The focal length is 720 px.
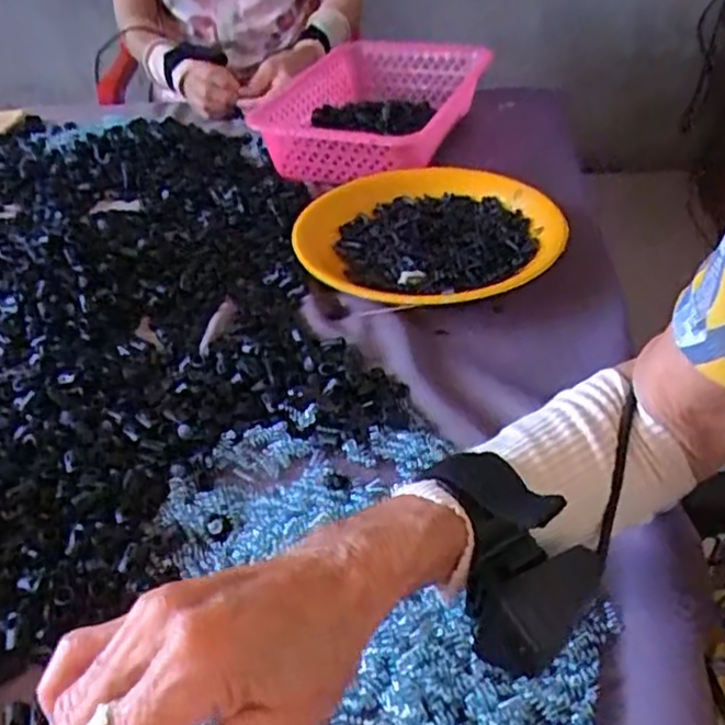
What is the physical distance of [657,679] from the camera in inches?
14.08

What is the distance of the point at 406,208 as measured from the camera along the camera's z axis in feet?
2.375

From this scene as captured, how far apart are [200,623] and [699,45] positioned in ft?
5.646

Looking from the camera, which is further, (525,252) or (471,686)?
(525,252)

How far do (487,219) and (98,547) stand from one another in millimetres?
454

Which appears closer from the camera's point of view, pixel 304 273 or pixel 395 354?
pixel 395 354

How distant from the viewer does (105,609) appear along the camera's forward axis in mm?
421

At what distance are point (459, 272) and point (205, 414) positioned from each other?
10.18 inches

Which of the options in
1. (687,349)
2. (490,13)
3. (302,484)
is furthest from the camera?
(490,13)

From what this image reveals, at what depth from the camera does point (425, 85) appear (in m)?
0.975

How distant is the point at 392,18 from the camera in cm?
114.6

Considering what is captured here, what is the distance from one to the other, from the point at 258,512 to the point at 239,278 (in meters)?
0.278

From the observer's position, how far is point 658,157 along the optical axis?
1614mm

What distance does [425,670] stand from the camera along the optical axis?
365mm

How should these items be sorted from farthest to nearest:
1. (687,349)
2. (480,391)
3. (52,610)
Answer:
(480,391) → (52,610) → (687,349)

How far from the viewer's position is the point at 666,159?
1622 mm

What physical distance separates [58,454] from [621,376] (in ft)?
1.179

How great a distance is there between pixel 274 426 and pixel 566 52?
4.007 feet

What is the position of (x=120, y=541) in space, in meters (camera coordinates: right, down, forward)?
(-0.147, 0.109, 0.439)

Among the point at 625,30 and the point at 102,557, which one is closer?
the point at 102,557

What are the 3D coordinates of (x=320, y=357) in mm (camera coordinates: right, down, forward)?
(-33, -4, 563)

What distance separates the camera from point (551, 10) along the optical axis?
4.566ft

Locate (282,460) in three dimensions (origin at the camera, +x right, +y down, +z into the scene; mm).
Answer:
(-56, 68, 502)
